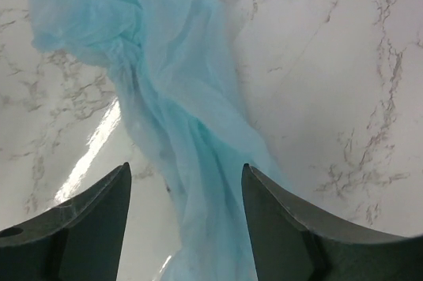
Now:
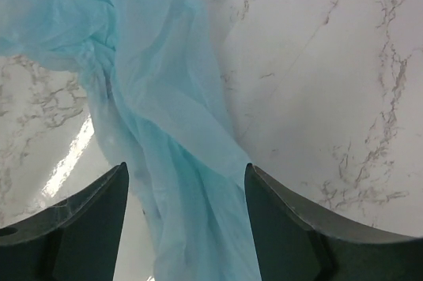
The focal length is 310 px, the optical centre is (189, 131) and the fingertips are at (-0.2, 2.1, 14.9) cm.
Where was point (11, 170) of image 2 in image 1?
[44, 159]
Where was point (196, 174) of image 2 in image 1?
[214, 154]
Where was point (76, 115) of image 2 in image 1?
[103, 107]
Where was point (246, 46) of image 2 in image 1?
[256, 43]
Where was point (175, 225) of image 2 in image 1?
[197, 194]
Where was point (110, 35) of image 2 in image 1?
[136, 32]
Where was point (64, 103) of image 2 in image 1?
[92, 96]
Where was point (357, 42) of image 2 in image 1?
[356, 37]
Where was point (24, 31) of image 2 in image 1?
[66, 29]
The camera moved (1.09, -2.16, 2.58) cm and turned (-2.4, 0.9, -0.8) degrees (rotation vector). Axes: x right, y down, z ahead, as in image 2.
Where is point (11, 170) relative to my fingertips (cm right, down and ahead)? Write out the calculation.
Same point in image 1: (44, 159)
Lens distortion: small
Corrected for the turn = (44, 159) rotated by (2.4, -0.9, 0.8) degrees = (38, 144)
Parallax in x = 38 - 11 = 27 px
Pixels from centre = 38 - 189 = -151 px
Depth = (focal length * move right - pixels from centre * move ahead) / parallax = (310 * 1.09 - (-151) * 2.58) / 27 = (337.9 - (-389.58)) / 27 = 727.48 / 27 = 26.9 cm
Right of the camera = (x - centre x) * depth / focal length = (11 - 189) * 26.9 / 310 = -15.4 cm
Down from the camera = (y - centre y) * depth / focal length = (170 - 131) * 26.9 / 310 = 3.4 cm
Offset = (right, down, depth) - fingertips = (-15.4, 3.4, 26.9) - (-0.2, 2.1, 14.9) = (-15.2, 1.3, 12.0) cm
Between the fingers? no
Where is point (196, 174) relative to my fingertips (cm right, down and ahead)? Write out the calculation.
Same point in image 1: (214, 154)
Lens distortion: small
Corrected for the turn = (214, 154) rotated by (2.4, -0.9, 0.8) degrees = (209, 141)
Parallax in y = 141 - 174 = -33 px
Pixels from centre = 141 - 131 = 10 px
Depth = (focal length * move down - pixels from centre * move ahead) / parallax = (310 * (-2.16) - 10 * 2.58) / (-33) = (-669.6 - 25.8) / (-33) = -695.4 / (-33) = 21.1 cm
Right of the camera = (x - centre x) * depth / focal length = (196 - 189) * 21.1 / 310 = 0.5 cm
Down from the camera = (y - centre y) * depth / focal length = (174 - 131) * 21.1 / 310 = 2.9 cm
Offset = (right, down, depth) - fingertips = (0.5, 2.9, 21.1) - (-0.2, 2.1, 14.9) = (0.7, 0.8, 6.2) cm
Between the fingers? no
